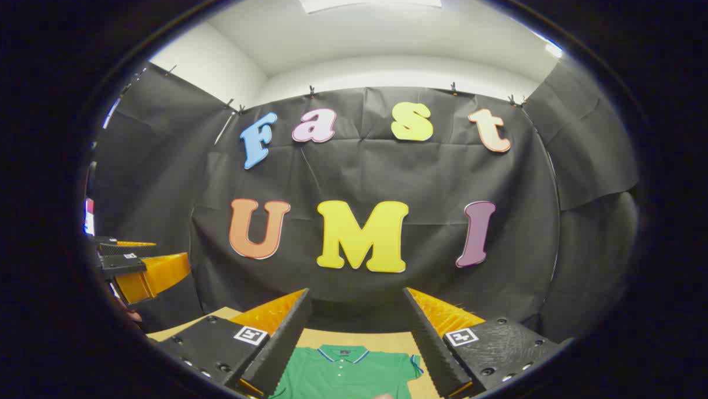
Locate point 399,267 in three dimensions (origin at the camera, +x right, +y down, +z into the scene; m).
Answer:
(0.168, 0.275, 0.646)

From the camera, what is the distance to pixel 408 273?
636 mm

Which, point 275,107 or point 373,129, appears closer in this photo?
point 373,129

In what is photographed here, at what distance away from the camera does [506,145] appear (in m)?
0.62

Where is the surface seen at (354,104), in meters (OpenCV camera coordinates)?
(0.001, -0.532, 0.844)

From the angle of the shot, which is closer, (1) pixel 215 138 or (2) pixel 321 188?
(2) pixel 321 188

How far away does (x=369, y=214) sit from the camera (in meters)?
0.71

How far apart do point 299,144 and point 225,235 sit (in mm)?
617

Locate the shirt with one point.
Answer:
(345, 378)

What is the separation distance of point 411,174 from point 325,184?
0.34 metres

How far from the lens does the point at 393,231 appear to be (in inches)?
26.71

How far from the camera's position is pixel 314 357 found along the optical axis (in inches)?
16.21

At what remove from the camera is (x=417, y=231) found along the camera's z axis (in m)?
0.66

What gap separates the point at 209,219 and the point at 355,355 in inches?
39.26

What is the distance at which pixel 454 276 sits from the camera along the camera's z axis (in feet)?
2.00

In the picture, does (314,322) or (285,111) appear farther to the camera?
(285,111)

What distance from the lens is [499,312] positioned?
1.698 feet

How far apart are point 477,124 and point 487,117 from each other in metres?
0.09
